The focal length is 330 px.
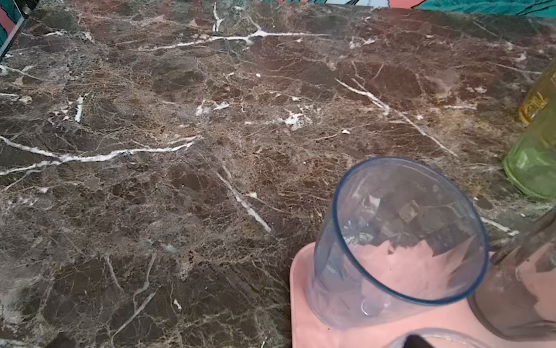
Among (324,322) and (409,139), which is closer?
(324,322)

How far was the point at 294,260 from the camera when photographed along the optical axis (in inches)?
12.26

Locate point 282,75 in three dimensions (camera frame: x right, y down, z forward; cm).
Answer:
(0.3, -12.6, 45.3)

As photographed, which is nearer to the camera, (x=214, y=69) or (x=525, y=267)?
(x=525, y=267)

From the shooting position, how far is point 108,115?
381mm

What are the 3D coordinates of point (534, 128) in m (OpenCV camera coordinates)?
(0.254, -0.044, 0.373)

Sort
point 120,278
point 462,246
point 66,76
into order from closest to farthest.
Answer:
point 462,246 → point 120,278 → point 66,76

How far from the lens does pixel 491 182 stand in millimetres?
405

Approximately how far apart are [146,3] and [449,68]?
1.516ft

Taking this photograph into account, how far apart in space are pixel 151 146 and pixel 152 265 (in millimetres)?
131

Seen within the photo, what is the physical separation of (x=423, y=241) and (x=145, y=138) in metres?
0.30

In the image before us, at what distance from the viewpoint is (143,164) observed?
0.35 meters

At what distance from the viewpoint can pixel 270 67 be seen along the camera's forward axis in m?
0.46

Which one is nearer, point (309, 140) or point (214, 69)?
point (309, 140)

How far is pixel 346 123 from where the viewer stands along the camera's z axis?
42.4cm

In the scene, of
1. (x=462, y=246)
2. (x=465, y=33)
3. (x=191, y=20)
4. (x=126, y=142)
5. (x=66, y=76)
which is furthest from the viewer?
(x=465, y=33)

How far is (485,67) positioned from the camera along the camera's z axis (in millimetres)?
511

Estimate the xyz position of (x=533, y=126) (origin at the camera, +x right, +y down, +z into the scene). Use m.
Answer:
(0.255, -0.046, 0.376)

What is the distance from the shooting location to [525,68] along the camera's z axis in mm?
520

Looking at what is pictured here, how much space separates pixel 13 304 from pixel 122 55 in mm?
312

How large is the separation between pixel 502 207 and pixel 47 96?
0.54 meters

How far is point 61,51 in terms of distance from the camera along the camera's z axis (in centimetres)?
42.5

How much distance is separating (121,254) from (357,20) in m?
0.46
